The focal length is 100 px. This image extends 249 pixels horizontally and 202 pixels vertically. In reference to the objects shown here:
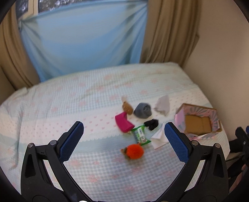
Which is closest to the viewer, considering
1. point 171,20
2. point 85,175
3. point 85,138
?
point 85,175

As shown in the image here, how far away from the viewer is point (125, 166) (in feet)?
1.109

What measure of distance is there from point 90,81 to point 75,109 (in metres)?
0.225

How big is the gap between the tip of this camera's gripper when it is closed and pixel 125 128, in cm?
31.8

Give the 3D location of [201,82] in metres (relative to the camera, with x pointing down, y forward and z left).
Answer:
(-0.160, 0.776, -0.804)

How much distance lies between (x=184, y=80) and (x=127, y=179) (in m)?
0.883

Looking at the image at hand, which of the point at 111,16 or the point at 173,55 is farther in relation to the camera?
the point at 173,55

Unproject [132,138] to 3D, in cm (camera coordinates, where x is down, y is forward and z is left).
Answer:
(19.5, 42.8, -3.8)

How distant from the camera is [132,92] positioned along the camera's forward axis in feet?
2.006

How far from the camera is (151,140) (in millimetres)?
422

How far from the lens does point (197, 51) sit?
73.1cm

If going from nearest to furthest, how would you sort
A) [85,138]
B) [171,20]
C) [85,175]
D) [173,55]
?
[85,175], [85,138], [171,20], [173,55]

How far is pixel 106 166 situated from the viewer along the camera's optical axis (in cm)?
33.1

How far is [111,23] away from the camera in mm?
627

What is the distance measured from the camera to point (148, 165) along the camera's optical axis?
34.1cm

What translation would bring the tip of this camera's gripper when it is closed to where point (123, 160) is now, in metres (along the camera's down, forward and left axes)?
(0.240, 0.226, 0.004)

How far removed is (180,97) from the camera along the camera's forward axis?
24.51 inches

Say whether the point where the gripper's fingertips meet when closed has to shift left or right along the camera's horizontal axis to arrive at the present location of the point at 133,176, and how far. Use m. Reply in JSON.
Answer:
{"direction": "right", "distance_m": 0.035}

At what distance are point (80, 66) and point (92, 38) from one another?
0.296 metres

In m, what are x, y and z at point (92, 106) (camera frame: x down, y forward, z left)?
(0.050, 0.519, 0.181)

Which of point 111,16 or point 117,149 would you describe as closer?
point 117,149

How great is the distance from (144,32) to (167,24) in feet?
0.831

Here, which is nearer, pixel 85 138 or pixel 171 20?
pixel 85 138

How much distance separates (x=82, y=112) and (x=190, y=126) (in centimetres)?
62.9

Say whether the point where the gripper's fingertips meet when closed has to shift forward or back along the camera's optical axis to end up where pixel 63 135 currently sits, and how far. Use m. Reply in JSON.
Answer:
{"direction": "back", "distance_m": 0.057}

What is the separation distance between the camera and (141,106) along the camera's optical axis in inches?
19.23

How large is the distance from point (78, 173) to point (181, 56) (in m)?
1.319
